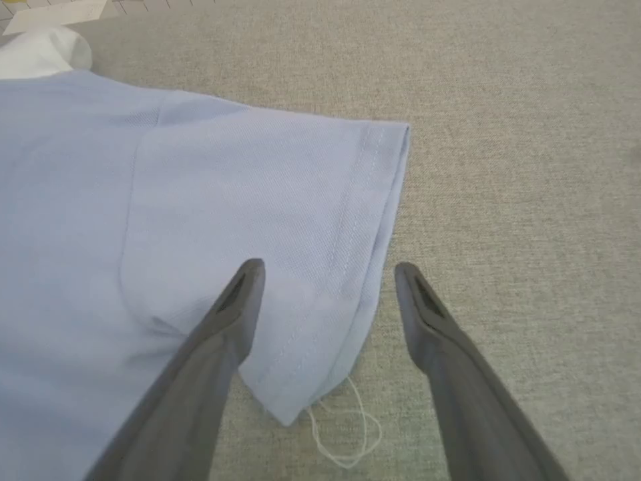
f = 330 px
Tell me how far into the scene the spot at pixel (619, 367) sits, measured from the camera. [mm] 128 millimeters.
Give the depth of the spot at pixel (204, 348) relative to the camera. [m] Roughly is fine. 0.07 meters.
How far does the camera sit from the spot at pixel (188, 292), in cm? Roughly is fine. 13 centimeters.
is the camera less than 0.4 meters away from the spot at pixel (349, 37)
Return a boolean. True
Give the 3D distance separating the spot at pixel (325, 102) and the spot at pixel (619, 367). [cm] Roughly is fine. 18 centimeters.
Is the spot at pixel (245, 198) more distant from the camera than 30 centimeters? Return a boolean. False
